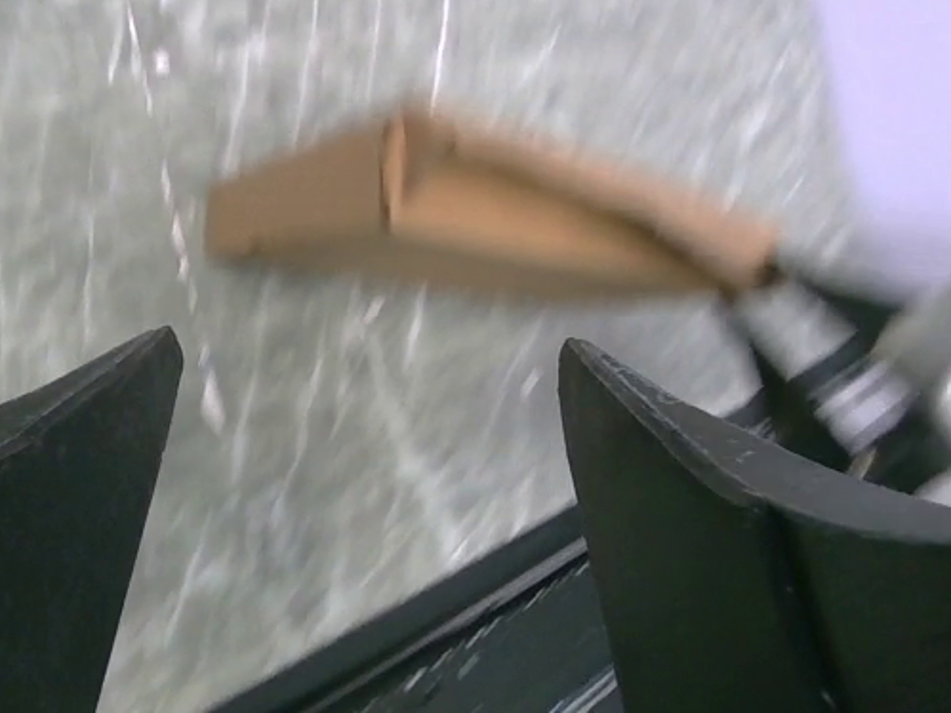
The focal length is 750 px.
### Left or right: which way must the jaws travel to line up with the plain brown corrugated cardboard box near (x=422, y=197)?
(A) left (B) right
(B) right

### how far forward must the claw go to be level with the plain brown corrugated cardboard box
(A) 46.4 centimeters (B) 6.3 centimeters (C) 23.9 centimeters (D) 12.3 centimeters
(B) 6.3 centimeters

